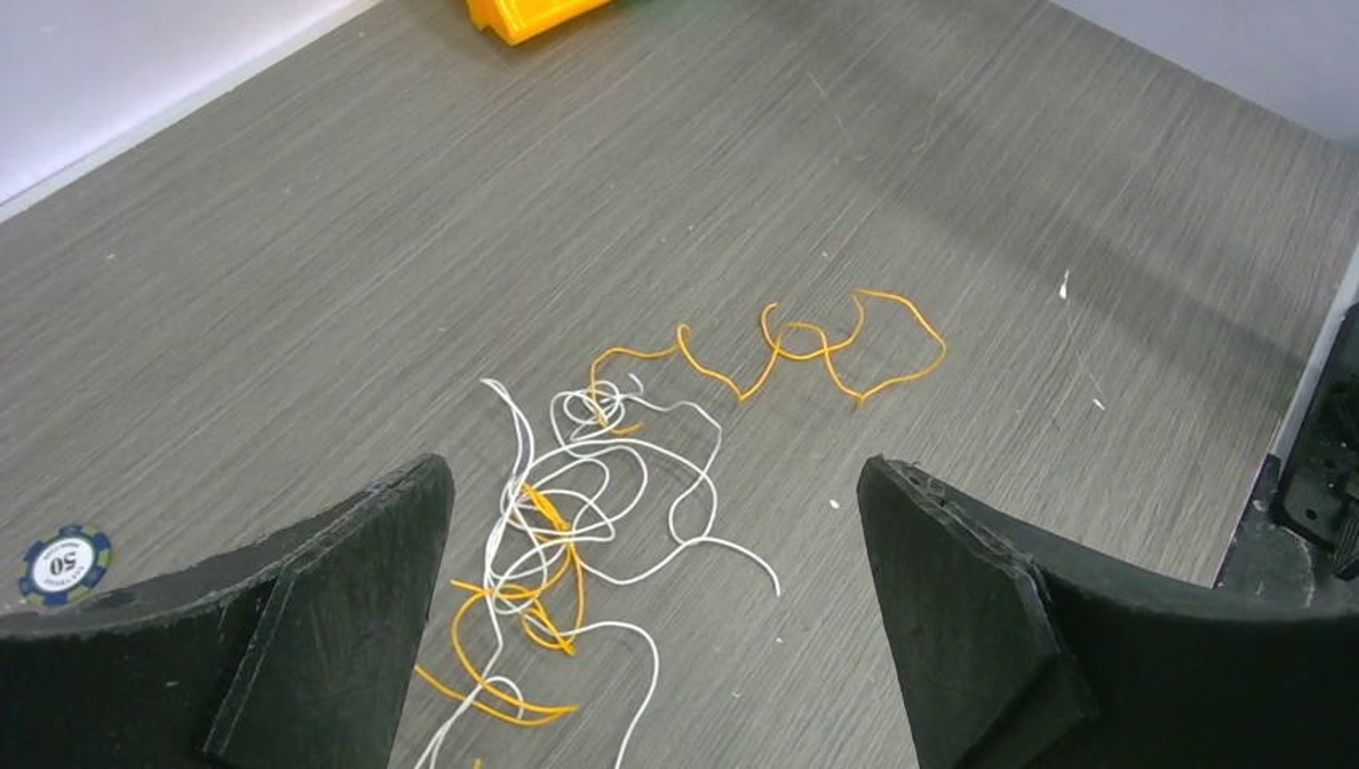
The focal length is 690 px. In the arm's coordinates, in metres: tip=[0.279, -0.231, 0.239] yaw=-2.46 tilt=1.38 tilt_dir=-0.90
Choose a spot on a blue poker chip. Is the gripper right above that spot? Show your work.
Blue poker chip: at (68, 559)
Where the gripper would land: (649, 639)
Gap right in the image ≈ -0.294 m
Gap up in the image ≈ 0.035 m
Image right, in the arm's axes = (cos(yaw), sin(yaw)) = (cos(-2.46), sin(-2.46)) = (-0.777, -0.630)
Image up, in the arm's axes = (-sin(yaw), cos(yaw)) = (0.630, -0.777)
Move = gap right × image right + gap up × image up = -0.294 × (-0.777, -0.630) + 0.035 × (0.630, -0.777) = (0.250, 0.158) m
Goal = tip + move = (0.279, -0.231) + (0.250, 0.158) = (0.529, -0.073) m
Length of the move = √(0.250² + 0.158²) = 0.296 m
Lined up (within 0.02 m)? 0.296 ≥ 0.02, so no
